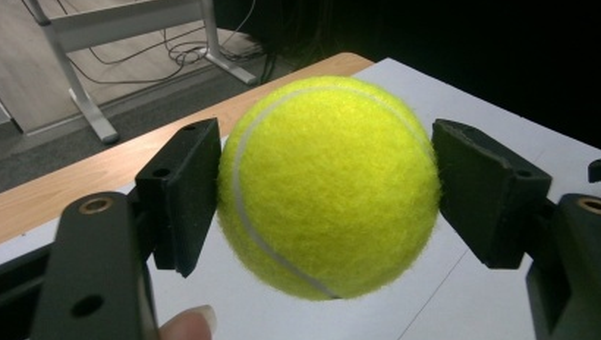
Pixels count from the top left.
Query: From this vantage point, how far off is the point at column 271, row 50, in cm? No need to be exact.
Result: It's about 212 cm away.
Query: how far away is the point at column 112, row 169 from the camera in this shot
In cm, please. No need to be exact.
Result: The camera is 40 cm from the point at column 112, row 169.
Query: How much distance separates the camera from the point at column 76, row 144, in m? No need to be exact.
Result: It's roughly 1.39 m from the lens.
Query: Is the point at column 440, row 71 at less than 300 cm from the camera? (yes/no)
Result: Yes.
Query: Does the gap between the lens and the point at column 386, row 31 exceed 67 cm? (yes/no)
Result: Yes.
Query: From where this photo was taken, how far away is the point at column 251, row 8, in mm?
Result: Its depth is about 1803 mm.
